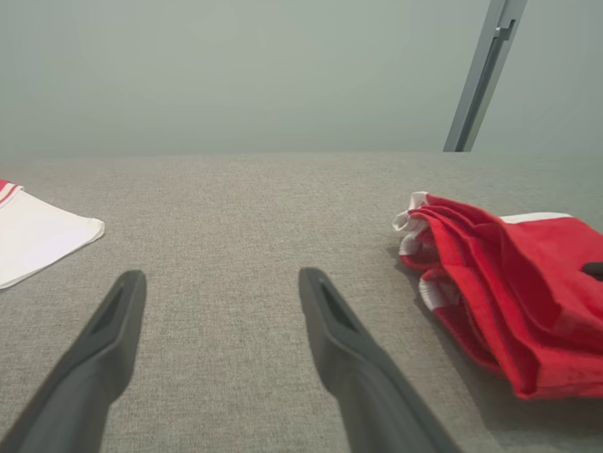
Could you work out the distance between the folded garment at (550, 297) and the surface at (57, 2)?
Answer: 72.9 centimeters
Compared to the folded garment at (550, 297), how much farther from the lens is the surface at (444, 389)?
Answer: 2.9 centimeters
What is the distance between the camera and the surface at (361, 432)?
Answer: 7.1 centimeters
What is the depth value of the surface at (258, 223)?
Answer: 31.4 centimeters
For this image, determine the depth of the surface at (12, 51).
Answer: 57.3 centimeters
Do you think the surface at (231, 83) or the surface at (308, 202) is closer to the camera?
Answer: the surface at (308, 202)
